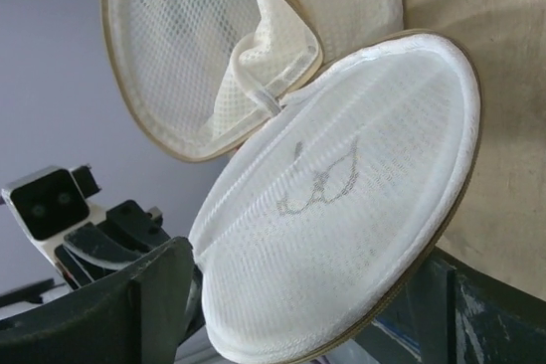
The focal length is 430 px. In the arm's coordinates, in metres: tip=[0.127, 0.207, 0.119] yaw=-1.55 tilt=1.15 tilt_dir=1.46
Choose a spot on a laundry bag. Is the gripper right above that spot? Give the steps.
Laundry bag: pixel (303, 282)
Where the gripper would land: (538, 160)
Error right in the picture ≈ 0.011 m (measured parallel to the ground, though from here the point appears left of the landing spot)
Error up in the picture ≈ -0.006 m
Picture right, in the arm's axes = (cos(yaw), sin(yaw)) = (cos(-1.55), sin(-1.55)) = (0.021, -1.000)
Picture up, in the arm's axes = (-sin(yaw), cos(yaw)) = (1.000, 0.021)
Move = error right * picture right + error up * picture up = 0.011 * (0.021, -1.000) + (-0.006) * (1.000, 0.021) = (-0.006, -0.011) m
Target = tip + move = (0.127, 0.207) + (-0.006, -0.011) = (0.121, 0.196) m
Distance to move = sqrt((-0.006)^2 + (-0.011)^2) = 0.013 m
Lined up (within 0.02 m)? 0.013 < 0.02, so yes
